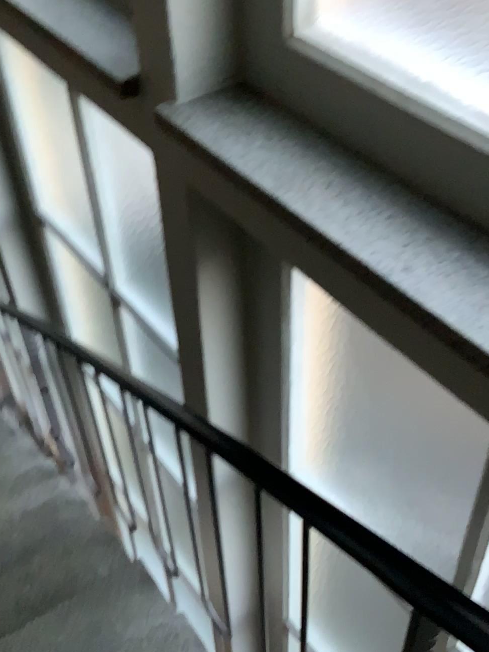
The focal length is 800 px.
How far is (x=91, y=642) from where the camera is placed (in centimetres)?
226

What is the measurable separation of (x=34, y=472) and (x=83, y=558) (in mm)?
919

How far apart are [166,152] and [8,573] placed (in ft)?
5.64

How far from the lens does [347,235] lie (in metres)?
1.22

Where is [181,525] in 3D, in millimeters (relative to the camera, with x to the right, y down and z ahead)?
(-179, 567, 2287)

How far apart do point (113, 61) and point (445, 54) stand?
0.78 m

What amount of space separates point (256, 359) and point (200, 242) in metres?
0.48

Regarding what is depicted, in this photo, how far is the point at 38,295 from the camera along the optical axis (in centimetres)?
363

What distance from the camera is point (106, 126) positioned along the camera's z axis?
97.7 inches

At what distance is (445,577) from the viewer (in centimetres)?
177

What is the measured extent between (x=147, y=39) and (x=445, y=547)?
1216 millimetres

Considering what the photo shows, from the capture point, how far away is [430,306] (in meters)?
1.11

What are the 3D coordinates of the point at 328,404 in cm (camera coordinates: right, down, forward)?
(22, 20, 208)

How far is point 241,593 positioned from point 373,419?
49.6 inches

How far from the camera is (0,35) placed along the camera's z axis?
2812 mm

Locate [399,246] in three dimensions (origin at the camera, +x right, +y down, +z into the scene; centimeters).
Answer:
(23, -12, 118)

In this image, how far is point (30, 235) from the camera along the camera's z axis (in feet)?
11.3

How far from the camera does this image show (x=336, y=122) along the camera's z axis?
1.41 meters
